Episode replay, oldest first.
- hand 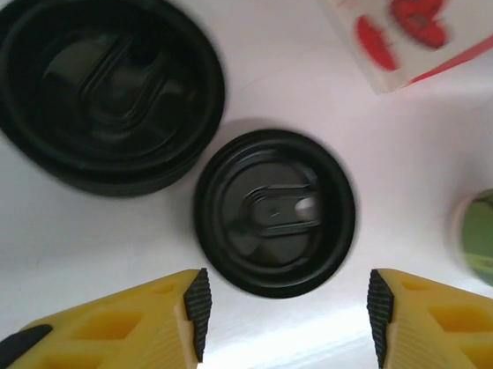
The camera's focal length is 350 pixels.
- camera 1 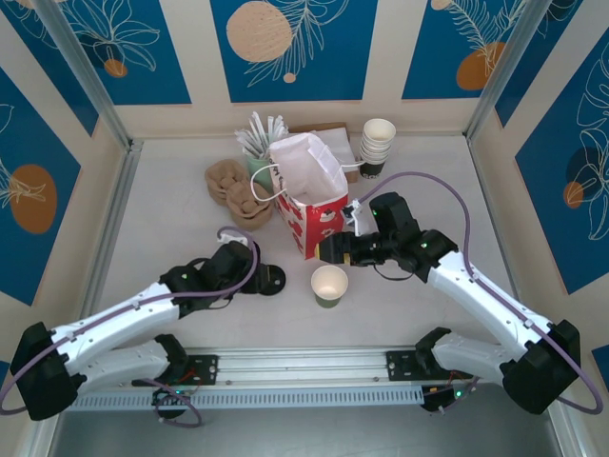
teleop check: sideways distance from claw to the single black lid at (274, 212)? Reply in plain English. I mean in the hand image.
Approximately 0.7 centimetres to the left.
